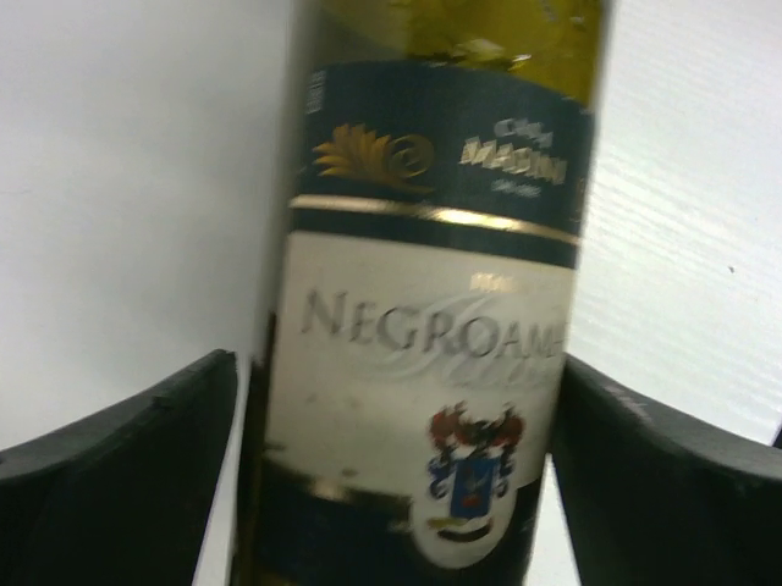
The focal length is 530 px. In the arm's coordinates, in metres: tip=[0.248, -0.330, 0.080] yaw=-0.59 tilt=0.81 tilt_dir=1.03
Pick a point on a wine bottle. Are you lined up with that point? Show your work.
Wine bottle: at (408, 365)
Where the gripper would land if lowered vertically: (386, 360)
Offset right in the image ≈ 0.007 m
Offset up in the image ≈ 0.009 m
Image right, in the arm's axes = (cos(yaw), sin(yaw)) = (cos(-0.59), sin(-0.59)) = (0.831, -0.556)
Image up, in the arm's axes = (-sin(yaw), cos(yaw)) = (0.556, 0.831)
Move = offset right × image right + offset up × image up = 0.007 × (0.831, -0.556) + 0.009 × (0.556, 0.831) = (0.011, 0.004) m
Target = tip + move = (0.248, -0.330) + (0.011, 0.004) = (0.259, -0.326) m
Length of the move = √(0.011² + 0.004²) = 0.012 m
Lined up (within 0.02 m)? 0.012 < 0.02, so yes
